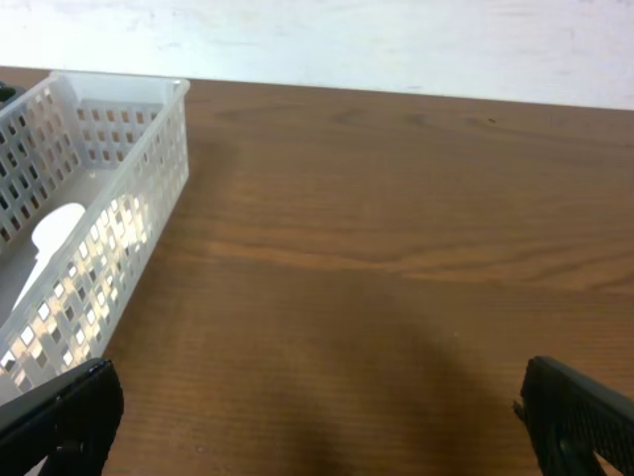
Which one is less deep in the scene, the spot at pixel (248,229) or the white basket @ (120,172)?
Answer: The white basket @ (120,172) is closer.
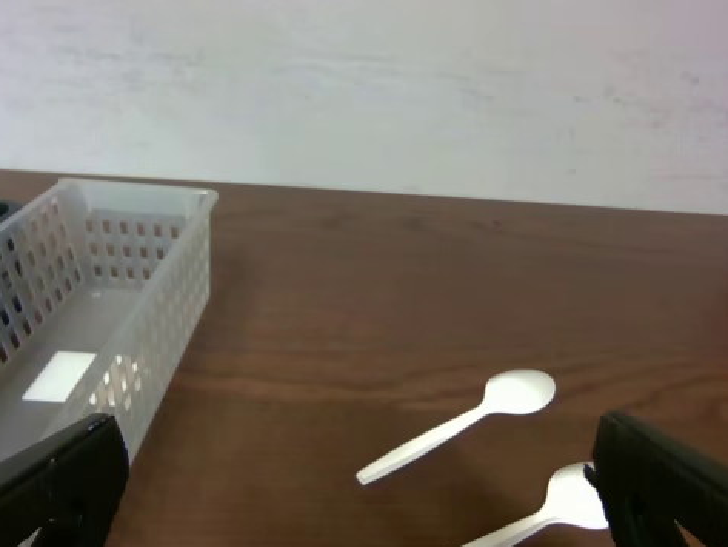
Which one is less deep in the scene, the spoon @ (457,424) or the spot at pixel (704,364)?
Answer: The spoon @ (457,424) is closer.
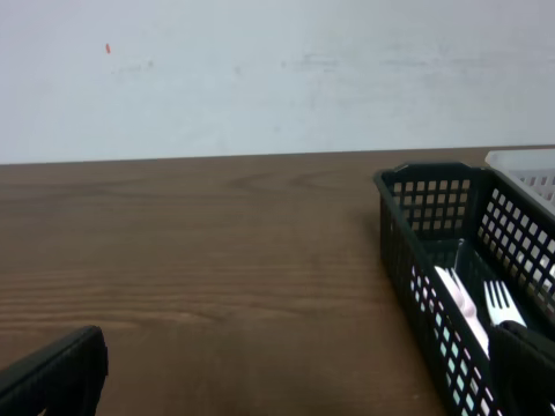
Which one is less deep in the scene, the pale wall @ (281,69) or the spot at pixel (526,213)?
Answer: The spot at pixel (526,213) is closer.
